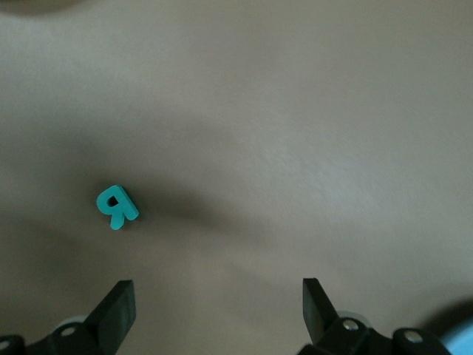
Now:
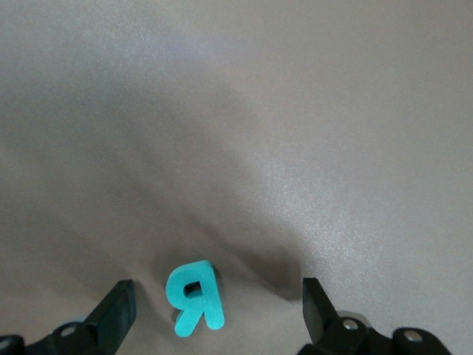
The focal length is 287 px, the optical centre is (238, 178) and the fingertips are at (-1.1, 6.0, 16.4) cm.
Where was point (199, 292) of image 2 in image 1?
[116, 202]
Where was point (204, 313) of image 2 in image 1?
[123, 212]
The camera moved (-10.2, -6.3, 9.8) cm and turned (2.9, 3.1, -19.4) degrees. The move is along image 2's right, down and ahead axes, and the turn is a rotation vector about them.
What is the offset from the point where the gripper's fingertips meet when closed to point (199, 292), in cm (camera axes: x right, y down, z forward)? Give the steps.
Match in image 1: (116, 202)
Lens distortion: small
With the camera's turn undone = (116, 202) rotated by (-2.9, -3.1, 19.4) degrees = (94, 171)
Disparity in y = 171 - 292 = -121 px
Pixels from centre = 171 - 178 = -7 px
Depth = (focal length * move down - pixels from centre * move ahead) / disparity = (287 * (-6.3) - (-7) * 9.8) / (-121) = (-1808.1 - (-68.6)) / (-121) = -1739.5 / (-121) = 14.4 cm
Right of the camera = (x - centre x) * depth / focal length = (199 - 238) * 14.4 / 287 = -2.0 cm
Down from the camera = (y - centre y) * depth / focal length = (292 - 178) * 14.4 / 287 = 5.7 cm
From the fingertips = (right, down, depth) - fingertips = (-2.0, 5.7, 14.4) - (-1.1, 6.0, 16.4) = (-0.9, -0.3, -2.0) cm
Between the fingers? yes
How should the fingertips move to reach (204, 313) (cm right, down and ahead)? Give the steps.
Match in image 1: (123, 212)
Lens distortion: small
With the camera's turn undone = (123, 212) rotated by (-2.9, -3.1, 19.4) degrees = (97, 183)
Disparity in y = 183 - 313 = -130 px
Pixels from centre = 183 - 178 = 5 px
Depth = (focal length * move down - pixels from centre * move ahead) / disparity = (287 * (-6.3) - 5 * 9.8) / (-130) = (-1808.1 - 49) / (-130) = -1857.1 / (-130) = 14.3 cm
Right of the camera = (x - centre x) * depth / focal length = (204 - 238) * 14.3 / 287 = -1.7 cm
Down from the camera = (y - centre y) * depth / focal length = (313 - 178) * 14.3 / 287 = 6.7 cm
From the fingertips = (right, down, depth) - fingertips = (-1.7, 6.7, 14.3) - (-1.1, 6.0, 16.4) = (-0.6, 0.7, -2.1) cm
Between the fingers? yes
